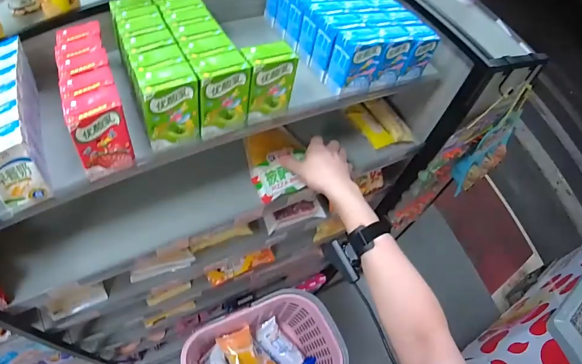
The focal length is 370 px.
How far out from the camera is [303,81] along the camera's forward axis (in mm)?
618

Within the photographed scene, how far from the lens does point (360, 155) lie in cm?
76.4

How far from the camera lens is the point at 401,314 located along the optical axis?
451mm

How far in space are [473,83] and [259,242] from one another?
23.15 inches

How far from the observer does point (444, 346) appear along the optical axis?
39.8cm

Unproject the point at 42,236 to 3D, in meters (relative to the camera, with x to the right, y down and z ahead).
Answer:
(-0.422, 0.086, 0.524)

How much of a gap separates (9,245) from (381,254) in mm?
607

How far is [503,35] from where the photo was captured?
30.16 inches

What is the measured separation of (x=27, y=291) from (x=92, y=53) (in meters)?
0.401

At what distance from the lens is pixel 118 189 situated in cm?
60.5

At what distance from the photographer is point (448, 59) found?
27.77 inches

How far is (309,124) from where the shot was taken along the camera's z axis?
74.8 centimetres

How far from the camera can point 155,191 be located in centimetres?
63.8

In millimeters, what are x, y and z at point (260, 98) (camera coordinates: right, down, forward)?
(-38, -111, 483)

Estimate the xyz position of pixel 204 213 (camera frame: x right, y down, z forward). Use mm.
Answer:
(-163, 58, 679)
